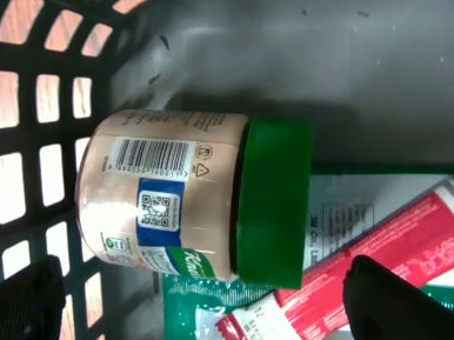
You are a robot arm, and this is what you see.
Wiping the photo from its right edge toward its left edge, which gets reached sooner, the jar or the green lid? The green lid.
Suppose the frame were flipped horizontally; would the green lid then be leftward of the jar? Yes.
